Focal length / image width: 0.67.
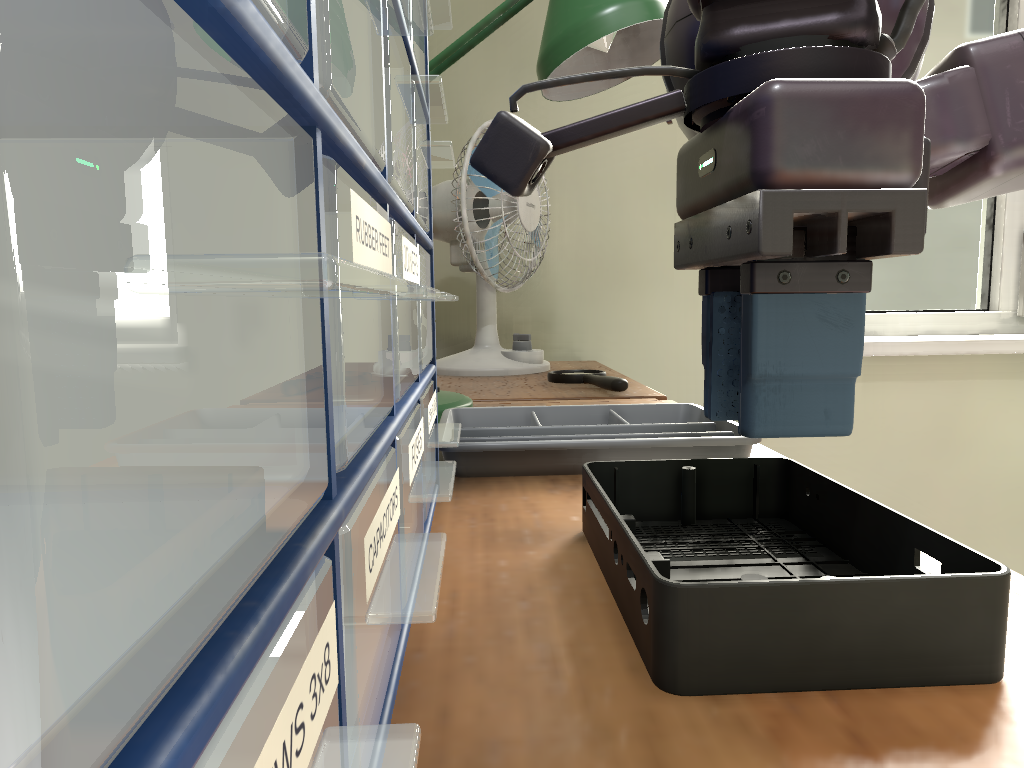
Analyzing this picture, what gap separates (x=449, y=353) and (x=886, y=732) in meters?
1.230

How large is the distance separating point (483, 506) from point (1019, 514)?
61.23 inches

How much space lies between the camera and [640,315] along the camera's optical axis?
4.577 feet

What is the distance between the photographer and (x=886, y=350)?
1366 mm

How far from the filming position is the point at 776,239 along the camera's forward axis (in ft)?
0.700

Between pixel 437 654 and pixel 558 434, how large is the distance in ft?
0.998

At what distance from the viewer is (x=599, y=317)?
54.79 inches

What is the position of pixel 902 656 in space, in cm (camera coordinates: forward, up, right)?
(20.5, -8.0, 11.4)

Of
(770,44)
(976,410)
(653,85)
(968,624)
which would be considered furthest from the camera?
(976,410)

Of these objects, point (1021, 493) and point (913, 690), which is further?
point (1021, 493)

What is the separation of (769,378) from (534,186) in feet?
0.384

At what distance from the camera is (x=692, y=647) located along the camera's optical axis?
20.1cm

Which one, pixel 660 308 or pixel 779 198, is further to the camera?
pixel 660 308

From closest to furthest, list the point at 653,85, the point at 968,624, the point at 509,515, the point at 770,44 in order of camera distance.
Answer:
the point at 968,624 < the point at 770,44 < the point at 509,515 < the point at 653,85

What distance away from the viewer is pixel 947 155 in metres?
0.532

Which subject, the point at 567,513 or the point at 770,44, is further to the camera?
the point at 567,513

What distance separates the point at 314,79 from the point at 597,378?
0.812 meters

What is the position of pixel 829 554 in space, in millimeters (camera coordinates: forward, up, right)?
(309, -75, 140)

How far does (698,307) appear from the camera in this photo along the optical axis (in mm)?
1399

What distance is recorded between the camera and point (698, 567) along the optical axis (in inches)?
11.62

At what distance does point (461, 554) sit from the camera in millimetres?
321

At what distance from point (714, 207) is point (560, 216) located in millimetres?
1143

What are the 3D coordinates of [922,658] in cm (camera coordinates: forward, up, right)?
(20.5, -8.1, 12.0)
